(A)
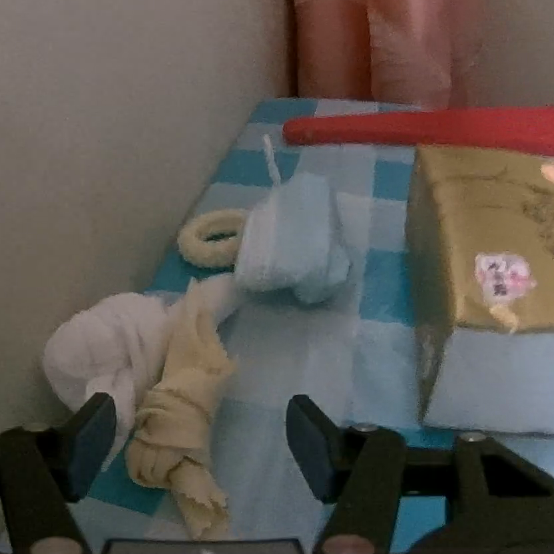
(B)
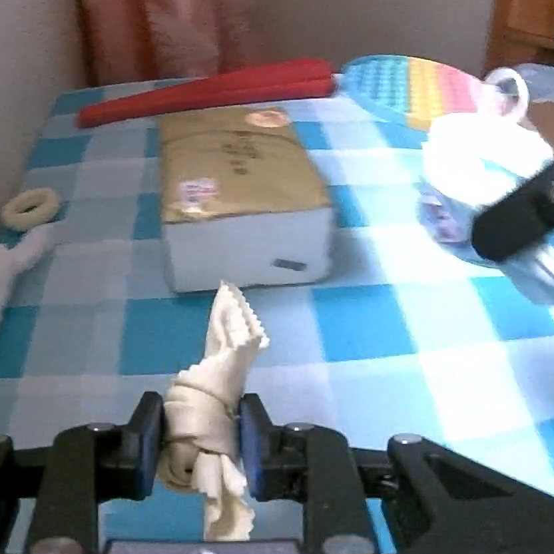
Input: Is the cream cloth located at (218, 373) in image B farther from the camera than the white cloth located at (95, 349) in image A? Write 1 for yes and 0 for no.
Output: 0
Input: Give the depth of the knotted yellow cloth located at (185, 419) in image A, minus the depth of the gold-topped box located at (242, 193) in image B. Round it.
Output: -11 cm
